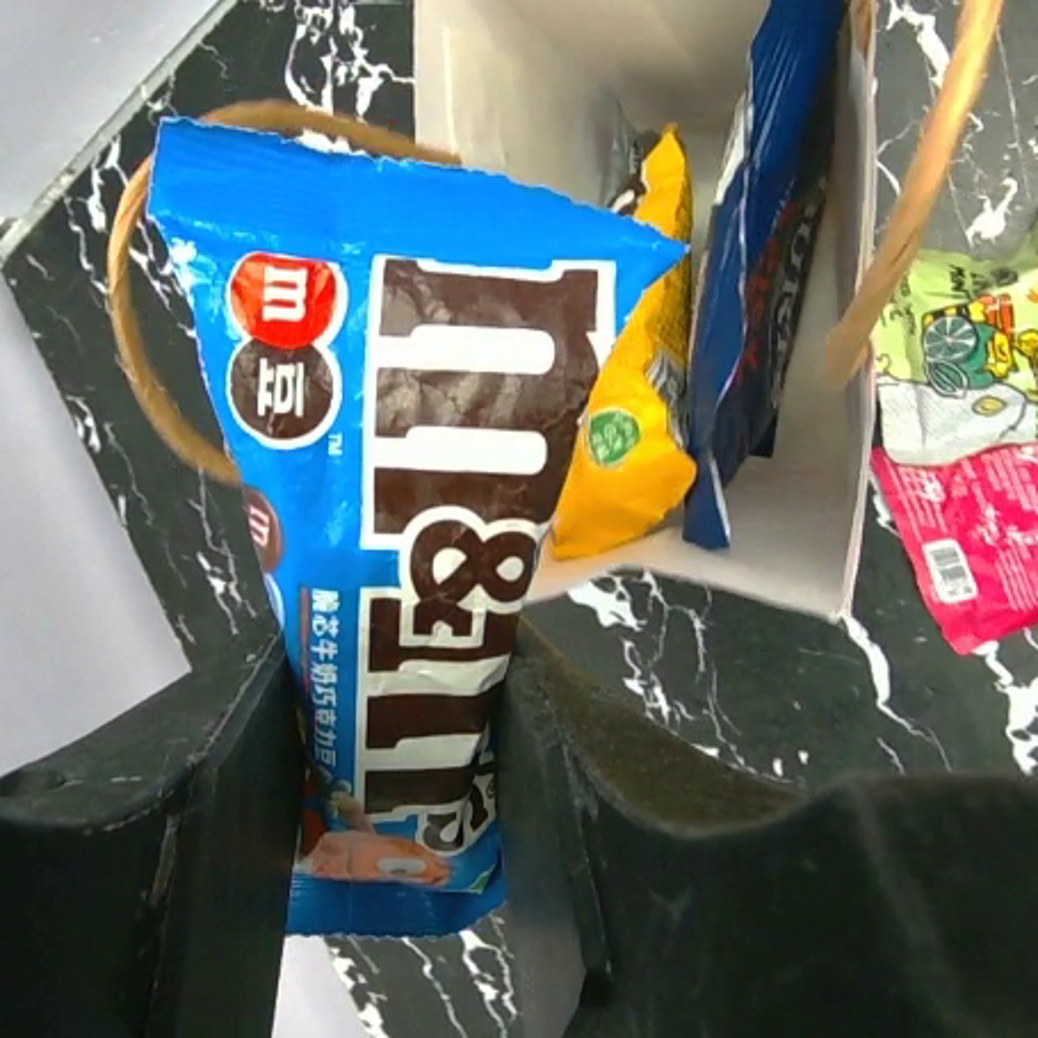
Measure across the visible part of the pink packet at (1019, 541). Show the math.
Physical size ≈ 6.4 cm
Opposite edges: (1012, 447), (1027, 625)
Size in the image = sqrt((1027 - 1012)^2 + (625 - 447)^2) = 179 px
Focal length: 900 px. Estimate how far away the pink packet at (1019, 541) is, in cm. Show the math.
Distance from the camera = focal length * physical size / size in the image = 900 * 6.4 / 179 = 32.2 cm
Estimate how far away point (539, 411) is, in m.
0.095
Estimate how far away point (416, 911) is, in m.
0.132
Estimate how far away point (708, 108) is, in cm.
29.4
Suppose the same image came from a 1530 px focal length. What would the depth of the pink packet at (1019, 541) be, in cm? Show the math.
Distance from the camera = focal length * physical size / size in the image = 1530 * 6.4 / 179 = 54.7 cm
